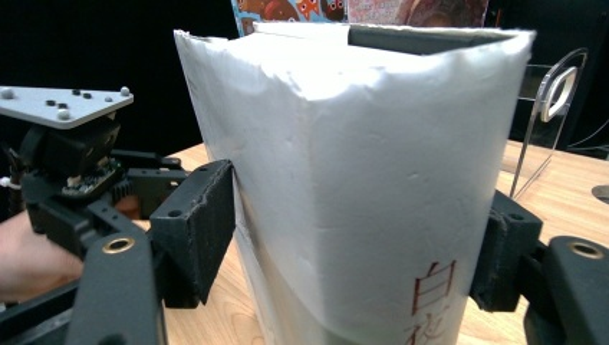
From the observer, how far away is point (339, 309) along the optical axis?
0.211ft

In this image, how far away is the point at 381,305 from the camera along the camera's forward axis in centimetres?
6.3

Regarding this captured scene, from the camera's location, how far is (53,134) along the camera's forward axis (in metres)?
0.180

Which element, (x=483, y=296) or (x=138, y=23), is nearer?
(x=483, y=296)

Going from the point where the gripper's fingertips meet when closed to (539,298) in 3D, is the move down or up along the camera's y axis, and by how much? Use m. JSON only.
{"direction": "down", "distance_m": 0.020}

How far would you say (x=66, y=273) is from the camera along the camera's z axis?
203mm

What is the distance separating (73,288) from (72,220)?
0.146m

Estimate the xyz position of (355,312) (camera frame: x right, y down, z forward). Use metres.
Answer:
(0.011, 0.029, 0.064)

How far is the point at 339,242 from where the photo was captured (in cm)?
5.6

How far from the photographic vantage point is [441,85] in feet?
0.143

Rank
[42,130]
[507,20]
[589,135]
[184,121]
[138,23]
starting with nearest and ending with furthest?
1. [42,130]
2. [138,23]
3. [184,121]
4. [589,135]
5. [507,20]

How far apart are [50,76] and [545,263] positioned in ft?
3.599

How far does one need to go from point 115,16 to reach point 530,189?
3.619ft

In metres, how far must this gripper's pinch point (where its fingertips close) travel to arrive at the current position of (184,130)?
1.176

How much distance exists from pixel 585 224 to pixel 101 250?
39.9 cm

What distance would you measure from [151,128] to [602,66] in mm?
1740

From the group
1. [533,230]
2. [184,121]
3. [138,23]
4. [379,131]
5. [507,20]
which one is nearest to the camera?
[379,131]

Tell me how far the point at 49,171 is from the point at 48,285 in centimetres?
7.6

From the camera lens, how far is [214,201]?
8.1 cm

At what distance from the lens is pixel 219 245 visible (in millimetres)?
83

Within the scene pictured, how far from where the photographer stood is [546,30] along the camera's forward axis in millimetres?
1417

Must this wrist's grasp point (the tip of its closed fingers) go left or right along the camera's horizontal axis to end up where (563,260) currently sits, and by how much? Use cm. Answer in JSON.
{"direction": "right", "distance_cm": 4.1}

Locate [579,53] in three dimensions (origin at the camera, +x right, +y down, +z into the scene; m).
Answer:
(0.270, -0.116, 0.303)

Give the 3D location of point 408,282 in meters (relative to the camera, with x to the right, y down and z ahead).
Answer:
(0.021, 0.022, 0.061)

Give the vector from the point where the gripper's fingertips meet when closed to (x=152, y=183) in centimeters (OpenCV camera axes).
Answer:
(-12.5, 0.2, 12.7)

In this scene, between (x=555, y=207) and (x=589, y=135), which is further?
(x=589, y=135)

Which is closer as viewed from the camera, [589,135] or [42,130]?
[42,130]
